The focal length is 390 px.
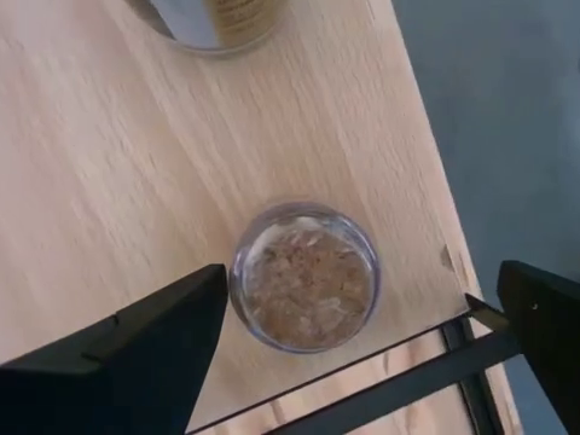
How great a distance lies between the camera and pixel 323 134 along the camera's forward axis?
15.0 cm

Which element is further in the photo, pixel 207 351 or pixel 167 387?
pixel 207 351

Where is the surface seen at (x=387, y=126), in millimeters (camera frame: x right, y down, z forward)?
(38, -36, 151)

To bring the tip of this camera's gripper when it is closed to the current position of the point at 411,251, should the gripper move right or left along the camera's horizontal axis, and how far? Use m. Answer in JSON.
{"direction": "right", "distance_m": 0.029}

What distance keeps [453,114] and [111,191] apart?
100.5cm

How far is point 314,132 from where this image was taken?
0.150 meters

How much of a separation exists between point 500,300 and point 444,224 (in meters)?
0.055

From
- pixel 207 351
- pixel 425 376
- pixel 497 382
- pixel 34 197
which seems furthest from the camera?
pixel 497 382

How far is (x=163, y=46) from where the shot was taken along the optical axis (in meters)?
0.145

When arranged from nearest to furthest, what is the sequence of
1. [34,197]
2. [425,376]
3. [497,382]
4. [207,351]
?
1. [207,351]
2. [425,376]
3. [34,197]
4. [497,382]

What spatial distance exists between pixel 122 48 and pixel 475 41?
106.0 cm

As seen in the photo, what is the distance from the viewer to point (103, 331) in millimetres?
70

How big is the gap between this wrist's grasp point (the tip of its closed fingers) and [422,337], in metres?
0.075

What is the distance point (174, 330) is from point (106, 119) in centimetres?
9.6

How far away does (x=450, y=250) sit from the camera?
0.515 ft

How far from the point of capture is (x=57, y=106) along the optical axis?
14.5cm

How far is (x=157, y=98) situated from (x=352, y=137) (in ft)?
0.238

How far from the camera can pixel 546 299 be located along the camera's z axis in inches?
3.31

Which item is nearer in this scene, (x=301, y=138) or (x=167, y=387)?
(x=167, y=387)

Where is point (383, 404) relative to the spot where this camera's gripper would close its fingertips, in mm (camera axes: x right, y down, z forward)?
(10, 42, 18)

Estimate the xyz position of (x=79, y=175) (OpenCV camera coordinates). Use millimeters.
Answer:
(-75, -15, 148)

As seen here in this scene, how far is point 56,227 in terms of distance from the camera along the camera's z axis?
149 mm

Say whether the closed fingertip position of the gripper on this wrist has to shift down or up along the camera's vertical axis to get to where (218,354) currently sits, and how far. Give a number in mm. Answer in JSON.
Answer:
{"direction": "down", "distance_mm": 35}

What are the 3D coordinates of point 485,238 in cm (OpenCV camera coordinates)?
(52.6, 5.7, 102.2)

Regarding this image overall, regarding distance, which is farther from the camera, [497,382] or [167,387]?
[497,382]

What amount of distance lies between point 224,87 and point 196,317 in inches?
3.50

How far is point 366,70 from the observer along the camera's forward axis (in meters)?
0.149
